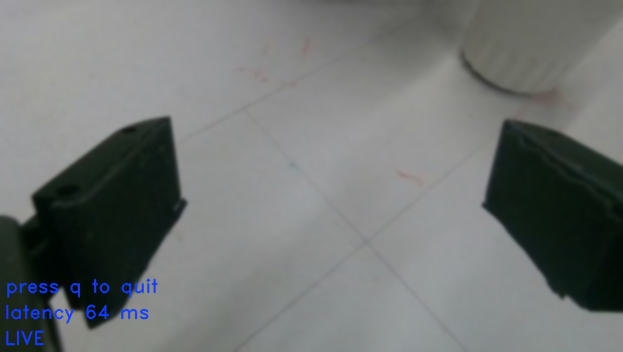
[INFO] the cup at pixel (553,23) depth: 0.18 meters
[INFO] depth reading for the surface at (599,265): 0.07 meters
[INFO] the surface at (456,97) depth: 0.21 meters
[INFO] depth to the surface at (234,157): 0.18 meters
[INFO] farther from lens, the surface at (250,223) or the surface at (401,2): The surface at (401,2)
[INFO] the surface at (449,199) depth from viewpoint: 0.18 meters
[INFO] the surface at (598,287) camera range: 0.07 meters
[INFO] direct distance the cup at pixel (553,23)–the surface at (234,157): 0.16 meters
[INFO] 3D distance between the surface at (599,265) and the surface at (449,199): 0.11 meters
